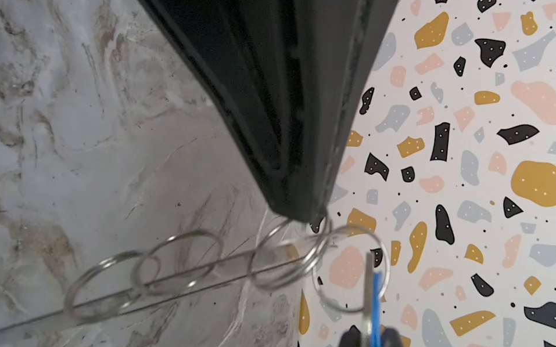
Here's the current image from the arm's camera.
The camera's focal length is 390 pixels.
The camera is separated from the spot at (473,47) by 50 cm.
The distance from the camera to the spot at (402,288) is 54 cm.
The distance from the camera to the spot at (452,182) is 51 cm.
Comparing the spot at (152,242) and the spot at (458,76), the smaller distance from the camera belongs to the spot at (152,242).
